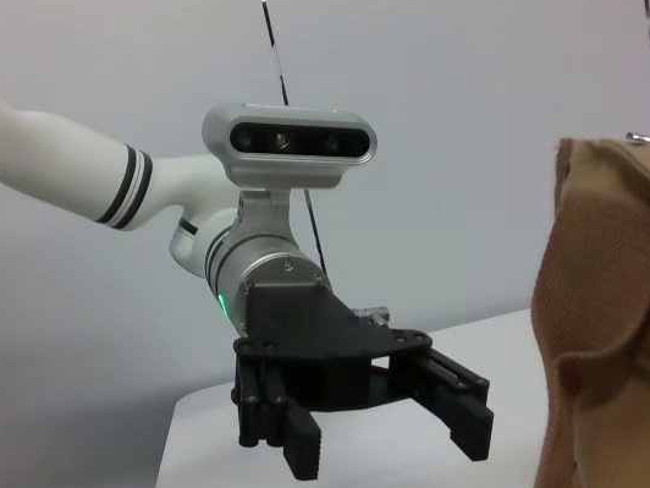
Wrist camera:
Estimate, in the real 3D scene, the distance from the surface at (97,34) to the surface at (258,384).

56 centimetres

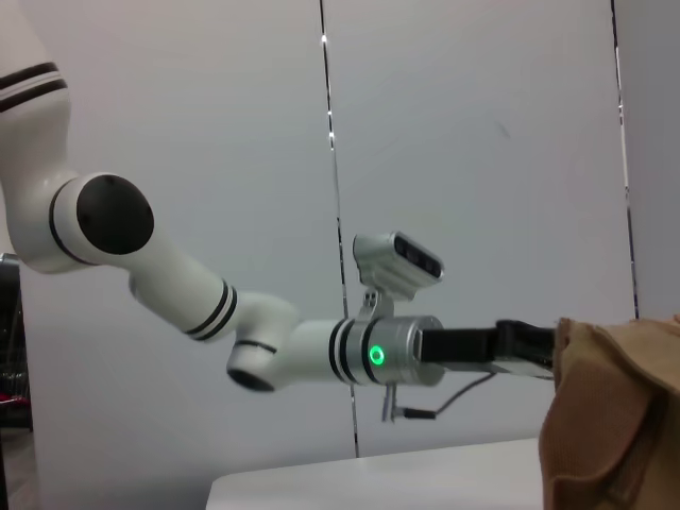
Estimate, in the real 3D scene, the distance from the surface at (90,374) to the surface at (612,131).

77 centimetres

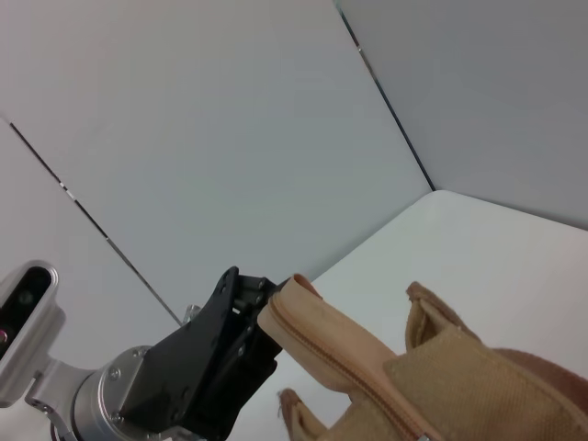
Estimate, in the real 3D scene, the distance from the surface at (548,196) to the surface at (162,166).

44 centimetres

